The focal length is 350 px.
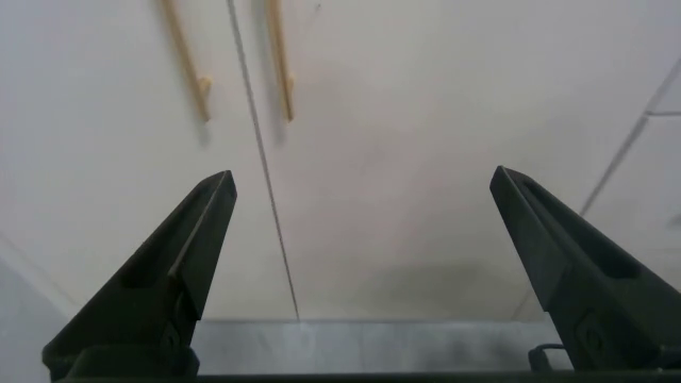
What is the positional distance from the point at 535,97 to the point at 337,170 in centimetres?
20.5

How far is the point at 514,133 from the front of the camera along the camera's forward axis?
1.132 ft

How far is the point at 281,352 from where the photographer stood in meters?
0.72

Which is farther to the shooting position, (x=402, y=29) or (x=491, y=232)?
(x=491, y=232)

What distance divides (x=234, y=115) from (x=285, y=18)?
10.4 centimetres

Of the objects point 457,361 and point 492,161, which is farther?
point 457,361

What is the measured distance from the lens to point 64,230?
43.1cm

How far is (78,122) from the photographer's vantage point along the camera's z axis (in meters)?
0.32

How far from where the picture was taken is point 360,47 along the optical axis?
28.0cm

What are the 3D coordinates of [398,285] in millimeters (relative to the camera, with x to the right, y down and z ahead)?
(93, 148, 547)

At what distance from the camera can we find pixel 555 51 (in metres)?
0.29

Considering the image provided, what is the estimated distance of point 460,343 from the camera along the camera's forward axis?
28.41 inches

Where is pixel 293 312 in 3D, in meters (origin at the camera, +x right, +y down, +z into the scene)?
(-0.084, 0.210, 0.604)

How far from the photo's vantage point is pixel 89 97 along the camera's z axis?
305mm

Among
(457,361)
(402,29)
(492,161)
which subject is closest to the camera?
(402,29)

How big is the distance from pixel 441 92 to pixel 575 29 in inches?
4.48

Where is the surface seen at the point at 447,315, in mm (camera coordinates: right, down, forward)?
(196, 224, 624)

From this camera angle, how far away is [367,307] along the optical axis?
598 mm

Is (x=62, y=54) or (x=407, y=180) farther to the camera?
(x=407, y=180)

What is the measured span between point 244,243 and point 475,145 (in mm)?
313

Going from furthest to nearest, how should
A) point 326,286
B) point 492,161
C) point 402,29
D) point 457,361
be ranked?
point 457,361, point 326,286, point 492,161, point 402,29

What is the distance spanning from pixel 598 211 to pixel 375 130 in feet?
1.06

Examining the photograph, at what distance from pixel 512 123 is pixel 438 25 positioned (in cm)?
13.1
